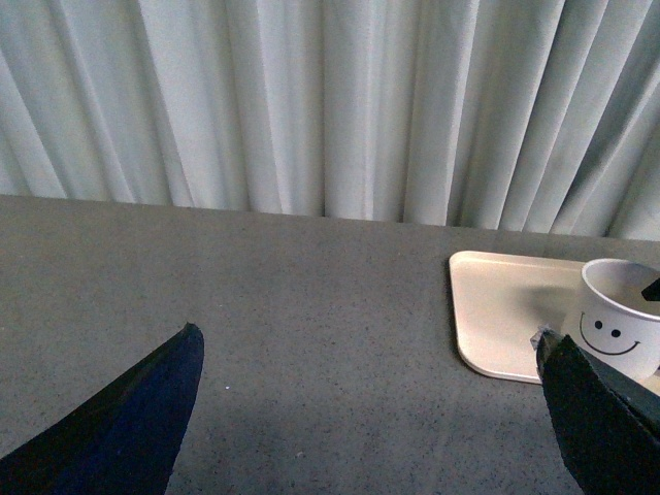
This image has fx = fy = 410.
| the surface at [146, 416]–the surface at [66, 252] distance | 61.9 cm |
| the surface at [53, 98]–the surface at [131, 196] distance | 18.4 cm |
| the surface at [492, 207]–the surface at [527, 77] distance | 19.2 cm |
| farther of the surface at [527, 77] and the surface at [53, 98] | the surface at [53, 98] |
